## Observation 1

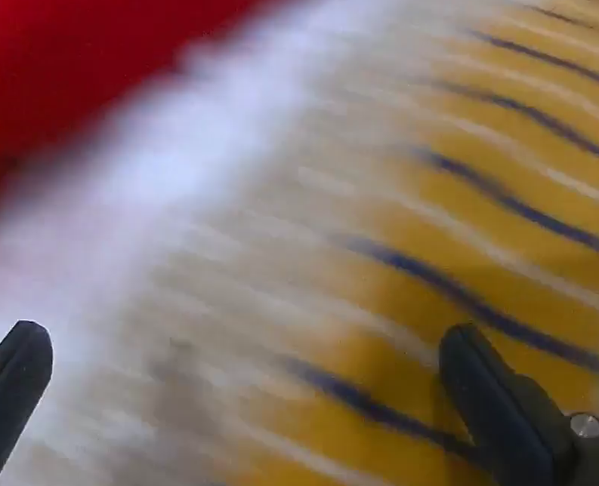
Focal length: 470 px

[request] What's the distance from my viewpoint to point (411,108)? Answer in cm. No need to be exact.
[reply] About 22 cm
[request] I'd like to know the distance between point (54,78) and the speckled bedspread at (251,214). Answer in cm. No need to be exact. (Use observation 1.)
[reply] About 13 cm
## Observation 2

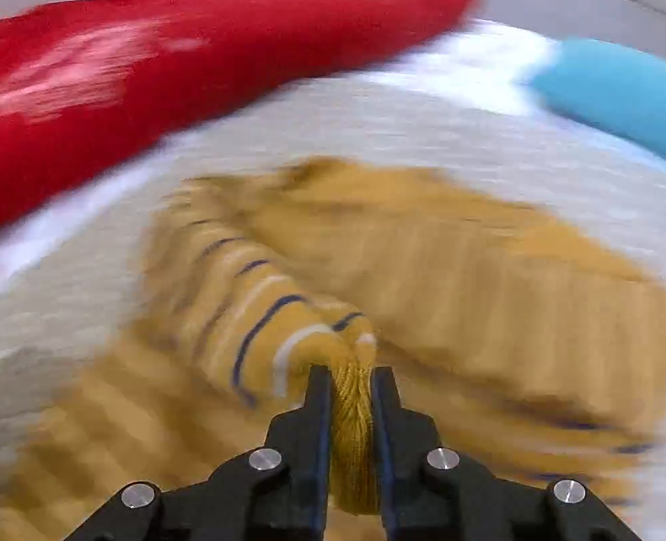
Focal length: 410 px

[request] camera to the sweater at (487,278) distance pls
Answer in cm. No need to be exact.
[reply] About 31 cm
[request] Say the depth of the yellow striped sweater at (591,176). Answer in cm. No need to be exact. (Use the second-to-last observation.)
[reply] About 17 cm
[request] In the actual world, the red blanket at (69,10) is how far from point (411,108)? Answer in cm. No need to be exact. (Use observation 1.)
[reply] About 19 cm
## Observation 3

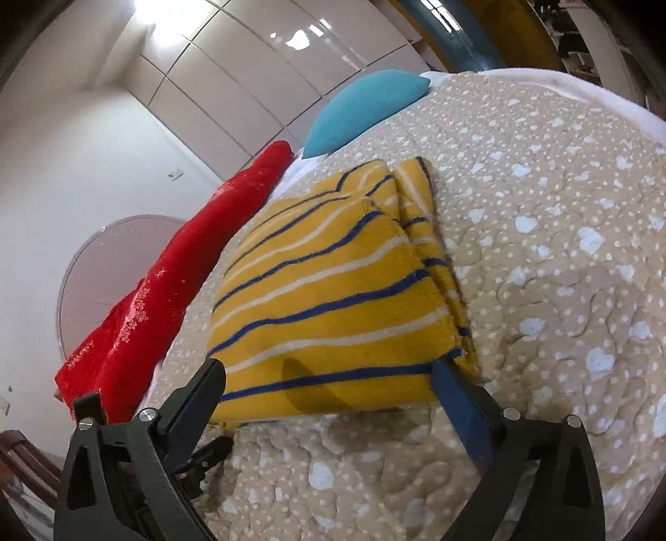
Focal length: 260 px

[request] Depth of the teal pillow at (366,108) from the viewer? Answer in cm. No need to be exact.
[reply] About 57 cm
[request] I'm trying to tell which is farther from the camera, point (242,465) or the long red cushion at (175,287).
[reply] The long red cushion at (175,287)
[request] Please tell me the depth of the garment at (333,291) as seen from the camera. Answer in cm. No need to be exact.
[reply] About 13 cm
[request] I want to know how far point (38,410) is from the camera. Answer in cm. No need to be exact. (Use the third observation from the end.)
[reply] About 16 cm
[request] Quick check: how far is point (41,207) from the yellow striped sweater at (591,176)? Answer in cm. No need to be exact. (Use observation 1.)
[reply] About 29 cm
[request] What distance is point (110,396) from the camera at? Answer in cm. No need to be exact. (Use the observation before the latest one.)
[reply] About 25 cm
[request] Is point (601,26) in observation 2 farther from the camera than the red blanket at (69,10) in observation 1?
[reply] Yes
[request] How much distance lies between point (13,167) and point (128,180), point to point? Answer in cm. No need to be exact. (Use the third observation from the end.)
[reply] About 7 cm
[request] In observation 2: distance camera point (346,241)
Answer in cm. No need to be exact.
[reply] About 35 cm
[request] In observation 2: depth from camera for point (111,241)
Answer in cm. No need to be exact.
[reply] About 39 cm
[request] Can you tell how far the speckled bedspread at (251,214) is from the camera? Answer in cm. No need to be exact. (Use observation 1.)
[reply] About 21 cm
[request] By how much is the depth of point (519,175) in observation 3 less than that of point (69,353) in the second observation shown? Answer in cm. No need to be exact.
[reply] 15 cm
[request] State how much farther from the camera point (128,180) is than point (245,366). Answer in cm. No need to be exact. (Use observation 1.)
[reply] About 9 cm
